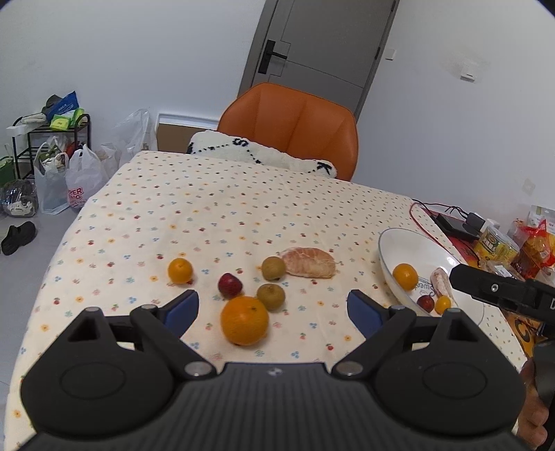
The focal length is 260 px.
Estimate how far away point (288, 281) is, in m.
0.286
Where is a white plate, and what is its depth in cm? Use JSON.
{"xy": [398, 245], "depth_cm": 38.0}
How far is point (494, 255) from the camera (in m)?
0.471
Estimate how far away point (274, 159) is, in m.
0.779
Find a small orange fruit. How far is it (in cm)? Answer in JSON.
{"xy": [243, 318], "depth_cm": 19.8}
